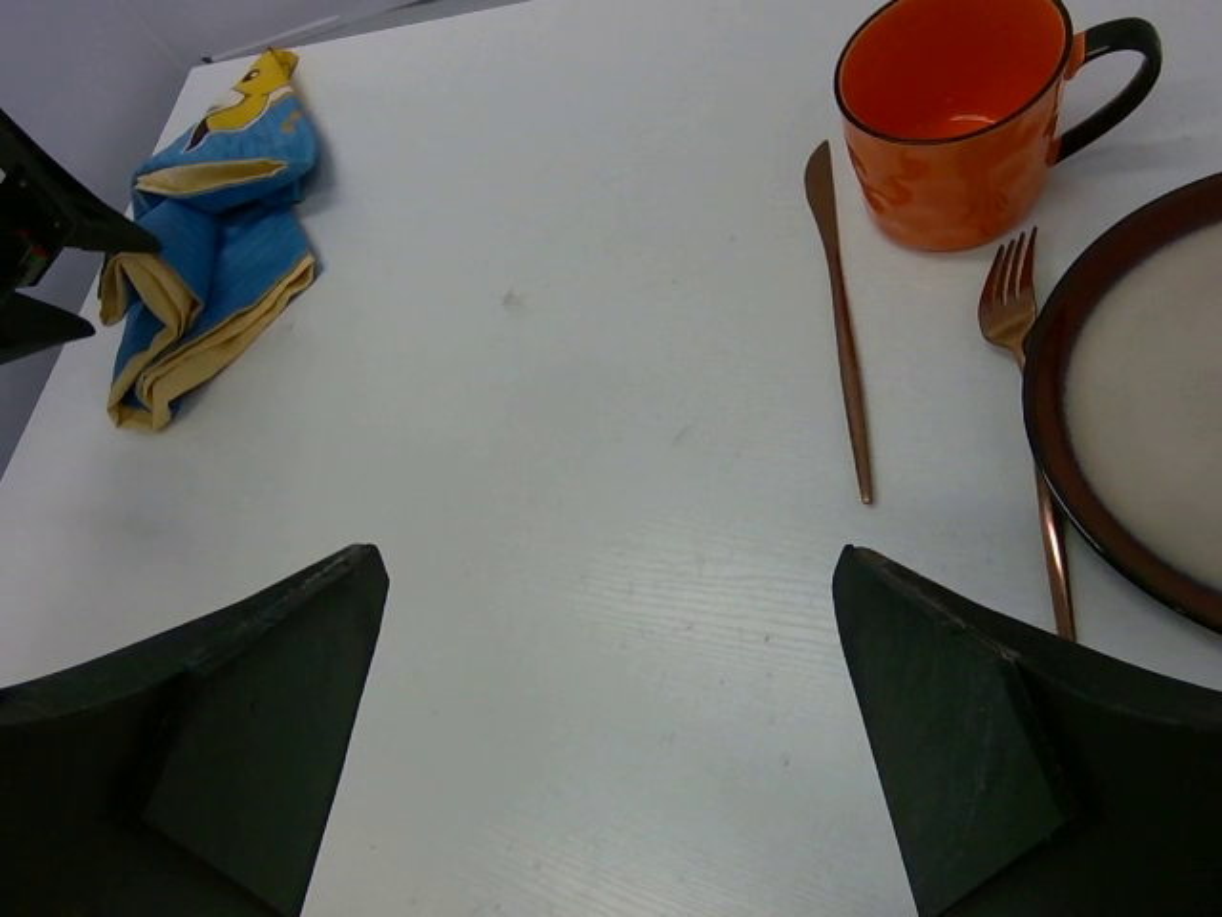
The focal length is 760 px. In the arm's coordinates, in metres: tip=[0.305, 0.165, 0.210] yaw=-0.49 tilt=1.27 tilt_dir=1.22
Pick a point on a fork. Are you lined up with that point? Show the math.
Fork: pixel (1007, 316)
Where the gripper would land if lowered vertically: (803, 670)
Gap right in the picture ≈ 0.107 m
Gap up in the picture ≈ 0.148 m
Picture right, in the arm's axes = (cos(yaw), sin(yaw)) = (cos(-0.49), sin(-0.49)) = (0.882, -0.471)
Picture up, in the arm's axes = (-sin(yaw), cos(yaw)) = (0.471, 0.882)
Move = gap right * picture right + gap up * picture up = 0.107 * (0.882, -0.471) + 0.148 * (0.471, 0.882) = (0.164, 0.080) m
New position = tip + move = (0.305, 0.165) + (0.164, 0.080) = (0.469, 0.245) m
Length of the move = sqrt(0.164^2 + 0.080^2) = 0.182 m
Lined up (within 0.02 m)? 0.182 >= 0.02, so no
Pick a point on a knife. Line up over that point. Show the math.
Knife: pixel (841, 325)
Where the gripper would land if lowered vertically: (803, 670)
Gap right in the picture ≈ 0.035 m
Gap up in the picture ≈ 0.164 m
Picture right, in the arm's axes = (cos(yaw), sin(yaw)) = (cos(-0.49), sin(-0.49)) = (0.882, -0.471)
Picture up, in the arm's axes = (-sin(yaw), cos(yaw)) = (0.471, 0.882)
Move = gap right * picture right + gap up * picture up = 0.035 * (0.882, -0.471) + 0.164 * (0.471, 0.882) = (0.108, 0.128) m
New position = tip + move = (0.305, 0.165) + (0.108, 0.128) = (0.413, 0.293) m
Length of the move = sqrt(0.108^2 + 0.128^2) = 0.167 m
Lined up before moving (within 0.02 m)? 0.167 >= 0.02, so no
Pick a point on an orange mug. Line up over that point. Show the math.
Orange mug: pixel (955, 115)
Where the gripper would land if lowered vertically: (803, 670)
Gap right in the picture ≈ 0.103 m
Gap up in the picture ≈ 0.255 m
Picture right, in the arm's axes = (cos(yaw), sin(yaw)) = (cos(-0.49), sin(-0.49)) = (0.882, -0.471)
Picture up, in the arm's axes = (-sin(yaw), cos(yaw)) = (0.471, 0.882)
Move = gap right * picture right + gap up * picture up = 0.103 * (0.882, -0.471) + 0.255 * (0.471, 0.882) = (0.211, 0.176) m
New position = tip + move = (0.305, 0.165) + (0.211, 0.176) = (0.516, 0.341) m
Length of the move = sqrt(0.211^2 + 0.176^2) = 0.275 m
Lined up before moving (within 0.02 m)? 0.275 >= 0.02, so no
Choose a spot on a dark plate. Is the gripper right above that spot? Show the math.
Dark plate: pixel (1148, 402)
Where the gripper would land if lowered vertically: (803, 670)
Gap right in the picture ≈ 0.151 m
Gap up in the picture ≈ 0.100 m
Picture right, in the arm's axes = (cos(yaw), sin(yaw)) = (cos(-0.49), sin(-0.49)) = (0.882, -0.471)
Picture up, in the arm's axes = (-sin(yaw), cos(yaw)) = (0.471, 0.882)
Move = gap right * picture right + gap up * picture up = 0.151 * (0.882, -0.471) + 0.100 * (0.471, 0.882) = (0.180, 0.017) m
New position = tip + move = (0.305, 0.165) + (0.180, 0.017) = (0.485, 0.182) m
Length of the move = sqrt(0.180^2 + 0.017^2) = 0.181 m
Lined up (within 0.02 m)? 0.181 >= 0.02, so no
